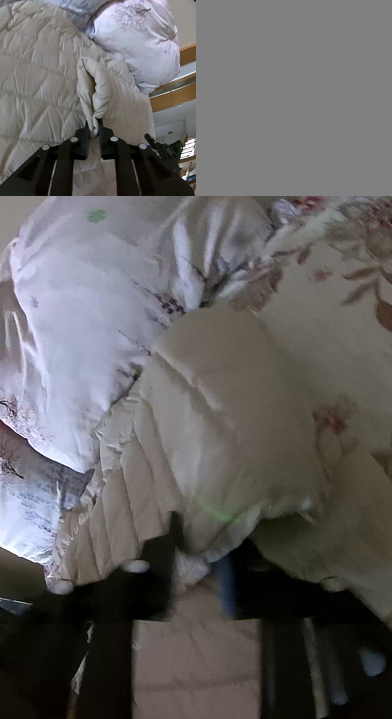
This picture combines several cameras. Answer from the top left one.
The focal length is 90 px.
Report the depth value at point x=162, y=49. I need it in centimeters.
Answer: About 25.2 cm
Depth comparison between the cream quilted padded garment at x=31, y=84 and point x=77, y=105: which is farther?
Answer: Point x=77, y=105
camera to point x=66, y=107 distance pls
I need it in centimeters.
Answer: About 10.6 cm
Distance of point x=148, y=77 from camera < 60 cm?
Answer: Yes
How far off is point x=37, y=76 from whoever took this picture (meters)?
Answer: About 0.086 m
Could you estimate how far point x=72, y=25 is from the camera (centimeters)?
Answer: About 14.5 cm
